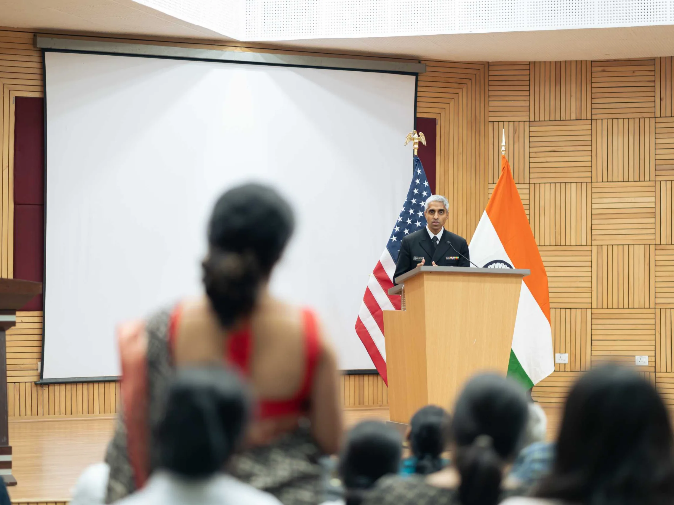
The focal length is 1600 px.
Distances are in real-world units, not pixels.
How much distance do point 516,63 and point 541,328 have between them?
405cm

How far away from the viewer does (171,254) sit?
45.6 ft

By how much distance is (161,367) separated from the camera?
2.85 meters

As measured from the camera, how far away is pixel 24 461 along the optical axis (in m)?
9.38

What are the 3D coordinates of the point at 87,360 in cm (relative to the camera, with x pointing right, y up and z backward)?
(-210, -91, -1348)

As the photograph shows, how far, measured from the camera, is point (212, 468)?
2.28 m

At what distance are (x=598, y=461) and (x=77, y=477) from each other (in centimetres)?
625

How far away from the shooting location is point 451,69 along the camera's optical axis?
1545cm

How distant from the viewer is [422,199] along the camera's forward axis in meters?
13.0

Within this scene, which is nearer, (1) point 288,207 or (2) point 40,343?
(1) point 288,207

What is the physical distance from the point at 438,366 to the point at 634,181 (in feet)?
24.9

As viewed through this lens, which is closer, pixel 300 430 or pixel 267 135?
pixel 300 430

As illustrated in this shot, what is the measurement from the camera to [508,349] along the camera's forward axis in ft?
27.7

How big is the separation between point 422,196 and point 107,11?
292cm

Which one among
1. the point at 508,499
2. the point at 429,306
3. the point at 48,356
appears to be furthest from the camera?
the point at 48,356

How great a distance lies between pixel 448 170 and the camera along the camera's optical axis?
15.4m

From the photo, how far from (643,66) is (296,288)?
401 cm

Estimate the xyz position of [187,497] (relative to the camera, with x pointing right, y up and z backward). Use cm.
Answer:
(-21, -35, -229)

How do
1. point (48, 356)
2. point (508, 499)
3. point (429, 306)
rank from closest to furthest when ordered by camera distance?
point (508, 499) → point (429, 306) → point (48, 356)

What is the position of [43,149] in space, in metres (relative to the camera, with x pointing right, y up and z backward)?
(-2.49, 0.87, -13.58)

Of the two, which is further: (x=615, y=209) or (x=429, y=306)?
(x=615, y=209)

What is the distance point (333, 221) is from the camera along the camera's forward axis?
1459 cm

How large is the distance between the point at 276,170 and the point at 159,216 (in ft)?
4.01
